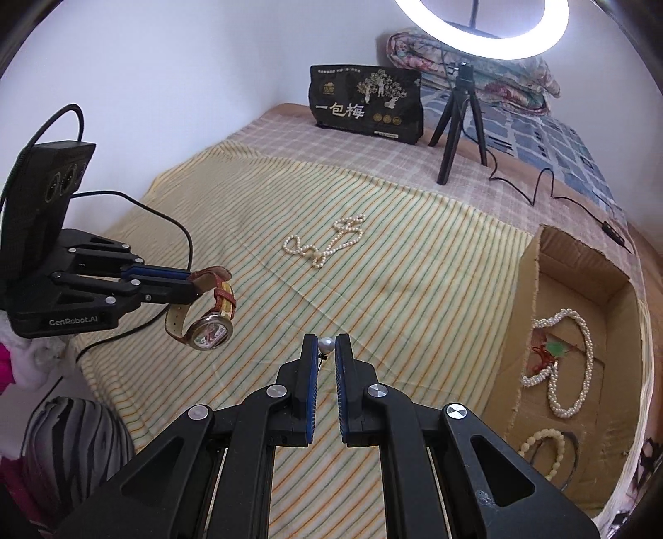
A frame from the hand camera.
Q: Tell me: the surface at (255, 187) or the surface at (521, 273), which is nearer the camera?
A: The surface at (521, 273).
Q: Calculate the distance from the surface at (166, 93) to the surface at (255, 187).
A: 31.3 centimeters.
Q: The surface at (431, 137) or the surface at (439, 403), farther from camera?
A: The surface at (431, 137).
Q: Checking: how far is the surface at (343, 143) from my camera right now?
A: 42.8 centimeters.
